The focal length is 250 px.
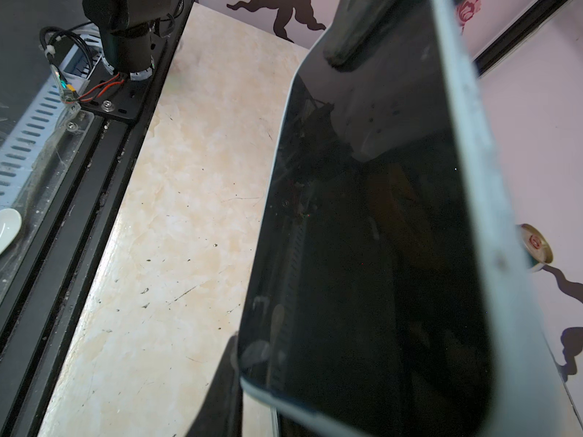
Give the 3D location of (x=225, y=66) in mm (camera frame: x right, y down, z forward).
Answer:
(-125, -266, 433)

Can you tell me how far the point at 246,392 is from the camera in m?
0.068

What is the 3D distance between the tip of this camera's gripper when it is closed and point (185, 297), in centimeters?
19.8

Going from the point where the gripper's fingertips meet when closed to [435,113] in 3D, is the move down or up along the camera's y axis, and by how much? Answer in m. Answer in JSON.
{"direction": "up", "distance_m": 0.066}

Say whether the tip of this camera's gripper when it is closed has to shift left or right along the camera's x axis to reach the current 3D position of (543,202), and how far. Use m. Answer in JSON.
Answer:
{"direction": "right", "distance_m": 0.516}

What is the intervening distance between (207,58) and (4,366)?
1.535ft

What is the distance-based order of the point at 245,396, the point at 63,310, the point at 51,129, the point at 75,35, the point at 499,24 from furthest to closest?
1. the point at 499,24
2. the point at 75,35
3. the point at 51,129
4. the point at 63,310
5. the point at 245,396

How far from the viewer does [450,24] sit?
59 mm

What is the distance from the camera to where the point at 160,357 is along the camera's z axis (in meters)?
0.231

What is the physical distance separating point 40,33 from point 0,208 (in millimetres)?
247

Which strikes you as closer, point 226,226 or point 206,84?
point 226,226

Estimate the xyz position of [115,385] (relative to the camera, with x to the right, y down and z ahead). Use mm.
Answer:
(-159, 142, 208)

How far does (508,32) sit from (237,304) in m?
0.846

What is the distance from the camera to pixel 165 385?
8.87 inches

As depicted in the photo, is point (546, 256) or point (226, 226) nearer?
point (226, 226)

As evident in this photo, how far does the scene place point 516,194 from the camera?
605 mm

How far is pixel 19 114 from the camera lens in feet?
0.808

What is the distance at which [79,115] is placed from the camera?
277mm

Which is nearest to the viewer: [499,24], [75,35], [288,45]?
[75,35]

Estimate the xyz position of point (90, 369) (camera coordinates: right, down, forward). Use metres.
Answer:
(-0.181, 0.128, 0.204)

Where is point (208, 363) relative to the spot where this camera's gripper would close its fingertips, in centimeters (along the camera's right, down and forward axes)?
(-7.2, 9.3, 15.3)

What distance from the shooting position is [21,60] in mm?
270

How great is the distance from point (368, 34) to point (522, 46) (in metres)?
0.820

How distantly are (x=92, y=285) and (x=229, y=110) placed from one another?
0.303 meters

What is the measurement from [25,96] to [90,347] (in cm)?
29.6

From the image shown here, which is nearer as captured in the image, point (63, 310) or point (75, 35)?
point (63, 310)

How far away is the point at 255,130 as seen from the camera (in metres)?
0.401
